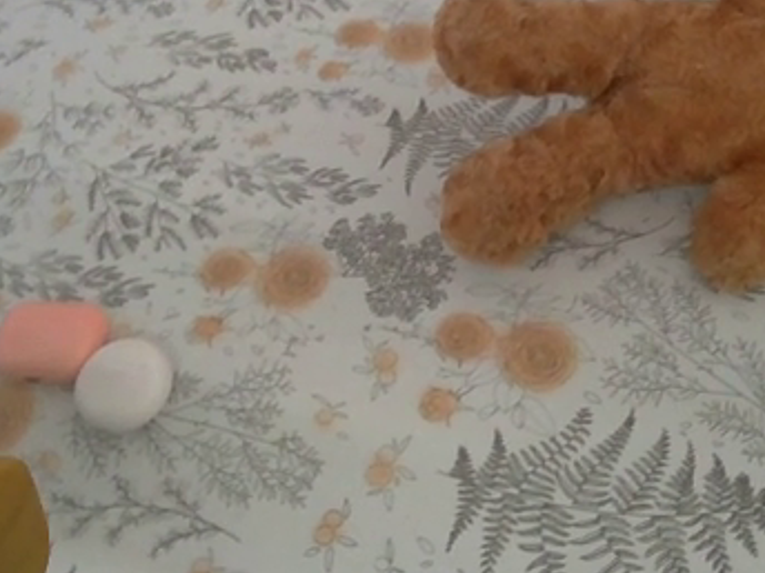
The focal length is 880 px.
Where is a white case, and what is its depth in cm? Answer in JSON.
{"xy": [123, 383], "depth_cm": 44.7}
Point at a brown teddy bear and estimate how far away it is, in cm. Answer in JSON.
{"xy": [721, 107], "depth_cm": 45.6}
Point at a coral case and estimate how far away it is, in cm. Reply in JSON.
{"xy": [50, 338], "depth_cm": 46.6}
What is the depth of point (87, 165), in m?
0.57
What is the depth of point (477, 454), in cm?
42.6
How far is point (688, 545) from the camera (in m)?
0.39
